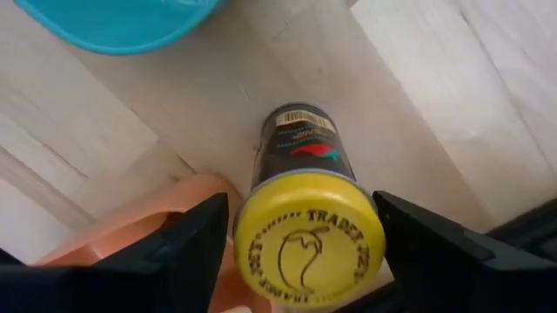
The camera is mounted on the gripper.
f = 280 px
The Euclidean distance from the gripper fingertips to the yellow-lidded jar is 28 mm.
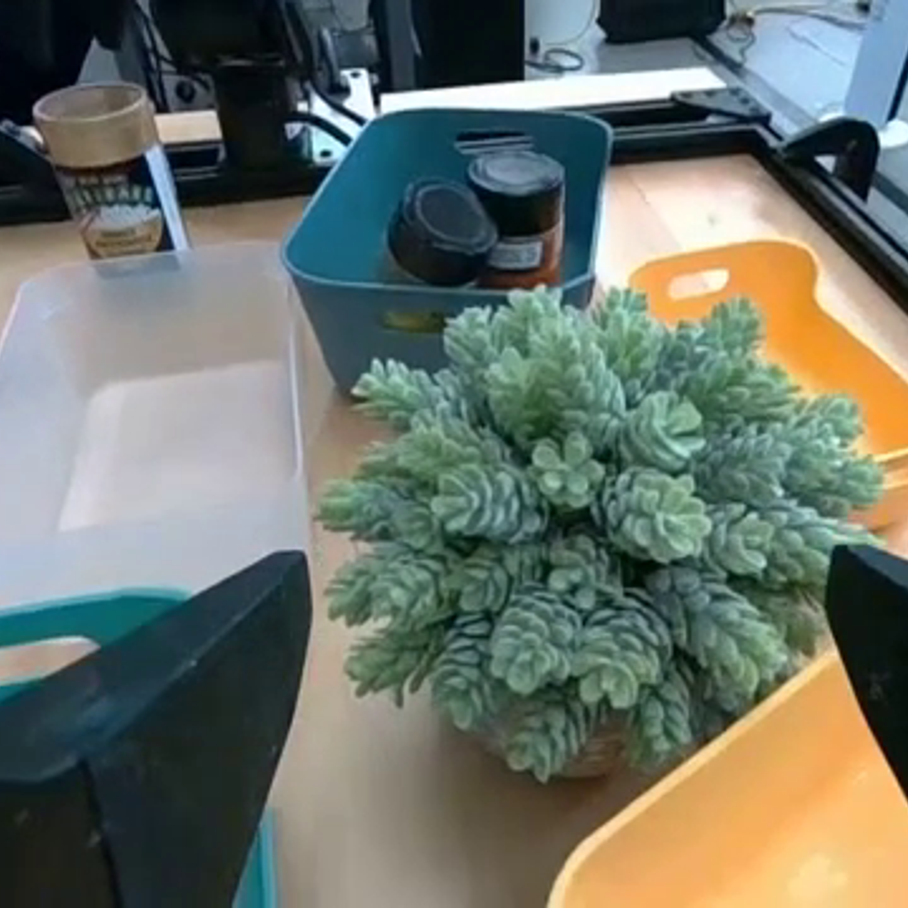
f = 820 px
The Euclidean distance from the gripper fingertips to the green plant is 90 mm.
